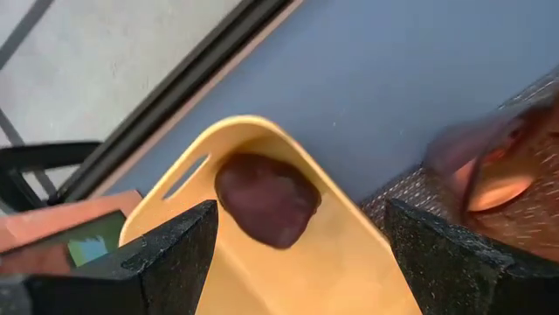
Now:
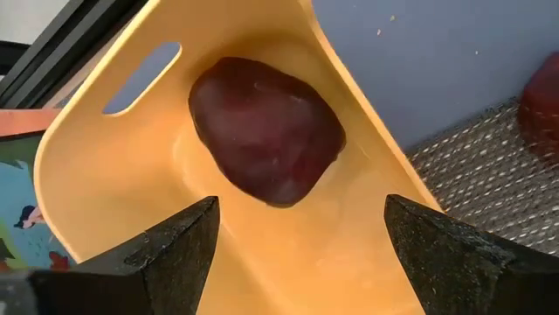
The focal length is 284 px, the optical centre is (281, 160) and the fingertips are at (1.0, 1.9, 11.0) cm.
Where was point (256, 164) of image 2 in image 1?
[263, 221]
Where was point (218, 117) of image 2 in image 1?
[236, 194]
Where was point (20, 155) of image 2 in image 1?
[100, 232]
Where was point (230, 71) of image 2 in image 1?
[240, 164]
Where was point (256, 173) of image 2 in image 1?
[264, 228]
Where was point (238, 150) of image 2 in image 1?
[250, 214]
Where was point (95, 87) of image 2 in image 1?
[160, 186]
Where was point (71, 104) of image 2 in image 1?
[148, 197]
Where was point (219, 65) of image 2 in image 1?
[232, 160]
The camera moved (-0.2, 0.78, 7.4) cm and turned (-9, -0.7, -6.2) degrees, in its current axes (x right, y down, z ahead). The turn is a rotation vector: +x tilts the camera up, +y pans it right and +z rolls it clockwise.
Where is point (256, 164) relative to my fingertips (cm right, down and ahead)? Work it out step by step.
In image 1: (263, 221)
Lens distortion: small
With the camera's turn undone = (263, 221) rotated by (9, 0.7, 6.2) degrees = (263, 173)
Parallax in y = 173 - 164 = 9 px, too small to triangulate
Estimated depth ≈ 12.2 cm
Right of the camera = (x - centre x) × depth / focal length = (256 - 281) × 12.2 / 284 = -1.1 cm
Down from the camera = (y - centre y) × depth / focal length = (164 - 160) × 12.2 / 284 = 0.2 cm
From the fingertips = (right, down, depth) - fingertips = (-1.1, 0.2, 12.2) - (1.0, 1.9, 11.0) = (-2.1, -1.7, 1.2) cm
Between the fingers? no
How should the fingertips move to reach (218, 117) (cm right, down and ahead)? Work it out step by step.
In image 1: (236, 194)
Lens distortion: small
With the camera's turn undone = (236, 194) rotated by (9, 0.7, 6.2) degrees = (239, 144)
Parallax in y = 144 - 117 = 27 px
Pixels from centre = 144 - 160 = -16 px
Depth = (focal length × move down - pixels from centre × move ahead) / parallax = (284 × 0.78 - (-16) × 7.4) / 27 = (221.52 - (-118.4)) / 27 = 339.92 / 27 = 12.6 cm
Right of the camera = (x - centre x) × depth / focal length = (218 - 281) × 12.6 / 284 = -2.8 cm
Down from the camera = (y - centre y) × depth / focal length = (117 - 160) × 12.6 / 284 = -1.9 cm
From the fingertips = (right, down, depth) - fingertips = (-2.8, -1.9, 12.6) - (1.0, 1.9, 11.0) = (-3.8, -3.8, 1.6) cm
Between the fingers? no
